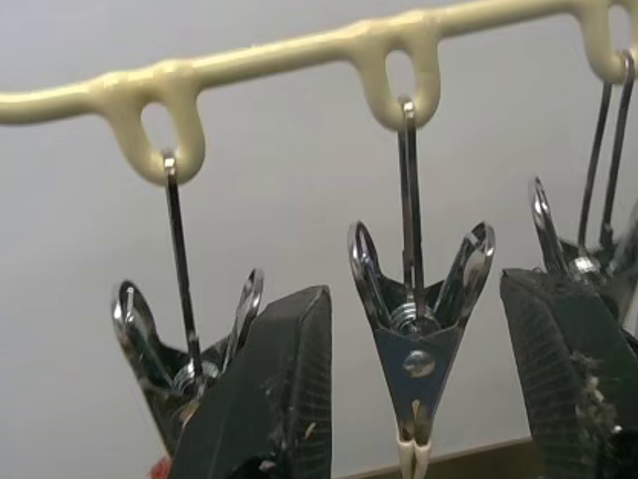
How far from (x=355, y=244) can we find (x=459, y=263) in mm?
26

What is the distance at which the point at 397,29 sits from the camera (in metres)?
0.148

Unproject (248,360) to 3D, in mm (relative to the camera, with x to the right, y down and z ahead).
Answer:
(-9, 16, 78)

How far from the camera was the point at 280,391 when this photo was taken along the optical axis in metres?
0.072

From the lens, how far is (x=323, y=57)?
0.496ft

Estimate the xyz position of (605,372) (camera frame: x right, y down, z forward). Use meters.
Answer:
(0.034, 0.016, 0.067)

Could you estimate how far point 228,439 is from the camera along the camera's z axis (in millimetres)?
68

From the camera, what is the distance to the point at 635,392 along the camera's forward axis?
0.212 ft

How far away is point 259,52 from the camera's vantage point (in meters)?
0.156

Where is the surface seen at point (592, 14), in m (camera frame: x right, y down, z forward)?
(0.070, -0.058, 0.150)

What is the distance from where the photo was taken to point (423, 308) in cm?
14.0

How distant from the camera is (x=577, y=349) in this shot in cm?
7.1

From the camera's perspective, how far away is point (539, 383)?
0.079 metres
